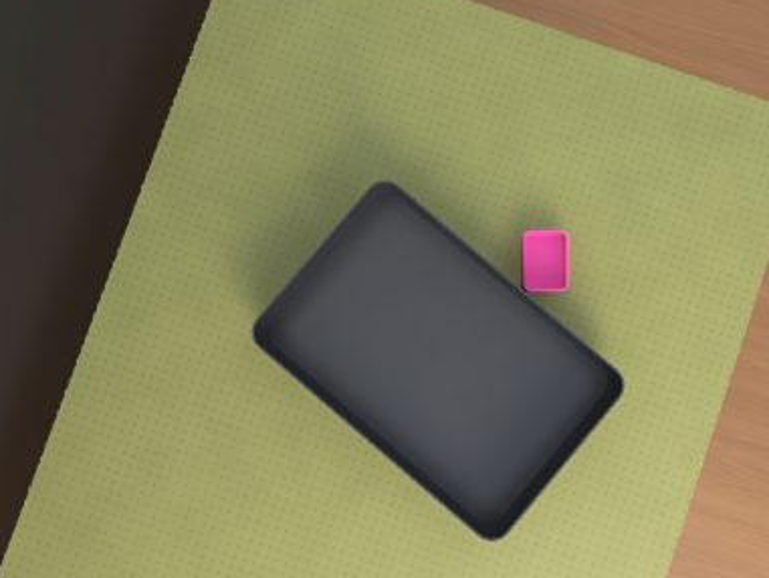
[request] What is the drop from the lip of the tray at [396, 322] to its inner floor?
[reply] 60 mm
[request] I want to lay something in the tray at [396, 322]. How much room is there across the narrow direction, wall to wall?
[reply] 230 mm
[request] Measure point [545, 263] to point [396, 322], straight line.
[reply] 192 mm
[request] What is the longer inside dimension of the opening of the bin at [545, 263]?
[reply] 66 mm
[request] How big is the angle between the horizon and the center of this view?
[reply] 83°
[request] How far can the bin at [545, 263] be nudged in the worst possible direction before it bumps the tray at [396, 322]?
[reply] 9 mm
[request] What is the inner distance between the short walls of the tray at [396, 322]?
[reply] 355 mm
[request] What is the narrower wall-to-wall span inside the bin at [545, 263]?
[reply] 47 mm
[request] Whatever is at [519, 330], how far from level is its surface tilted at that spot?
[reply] 0°
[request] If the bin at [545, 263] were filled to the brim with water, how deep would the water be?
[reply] 22 mm
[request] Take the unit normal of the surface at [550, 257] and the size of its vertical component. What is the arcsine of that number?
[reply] 90°
